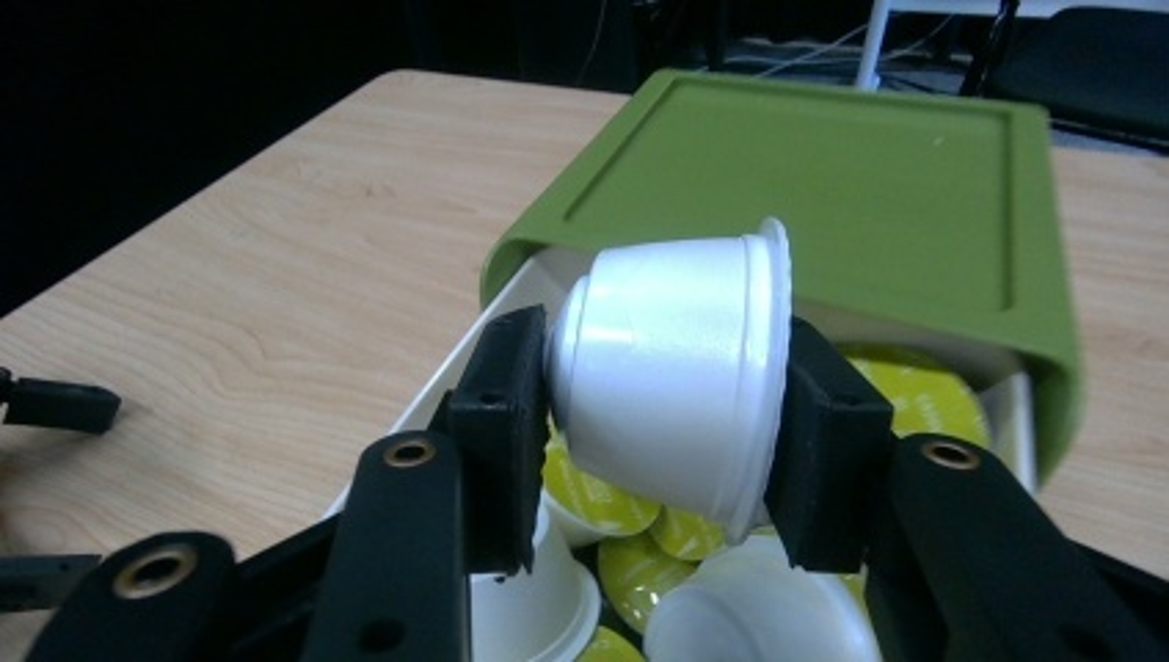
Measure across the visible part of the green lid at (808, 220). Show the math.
Physical size ≈ 13.8 cm
Edges: (586, 152), (1069, 300)
Size in the image = √((1069 - 586)² + (300 - 152)²) = 505 px
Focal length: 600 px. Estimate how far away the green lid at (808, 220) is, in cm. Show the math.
Depth = focal length · physical size / size in the image = 600 · 13.8 / 505 = 16.4 cm
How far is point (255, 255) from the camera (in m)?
0.41
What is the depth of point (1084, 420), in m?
0.26
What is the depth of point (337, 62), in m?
1.23
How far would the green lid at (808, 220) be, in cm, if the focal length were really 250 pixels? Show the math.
Depth = focal length · physical size / size in the image = 250 · 13.8 / 505 = 6.8 cm
